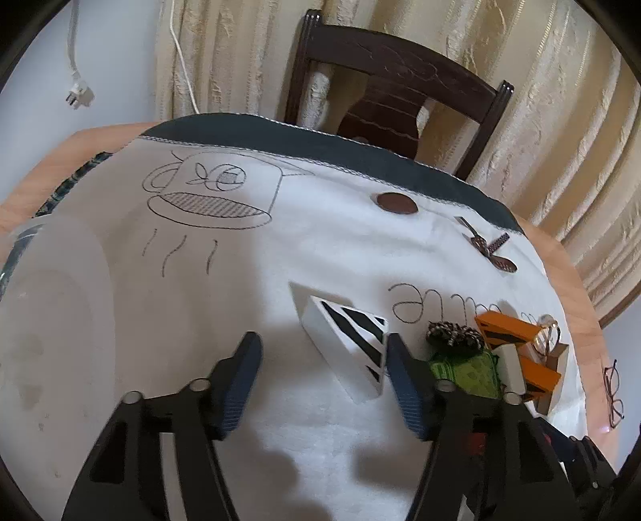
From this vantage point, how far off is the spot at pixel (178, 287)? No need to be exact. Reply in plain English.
Looking through the camera, the spot at pixel (178, 287) is about 0.13 meters away.

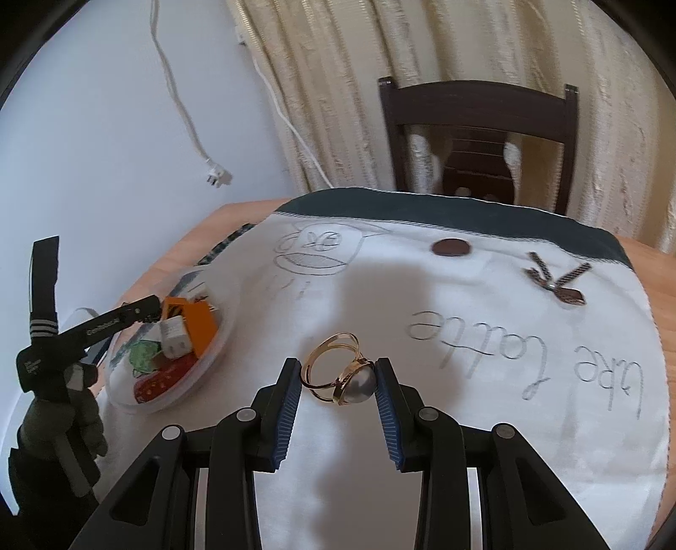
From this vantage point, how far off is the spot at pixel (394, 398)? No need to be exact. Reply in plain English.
Looking through the camera, the spot at pixel (394, 398) is about 0.09 meters away.

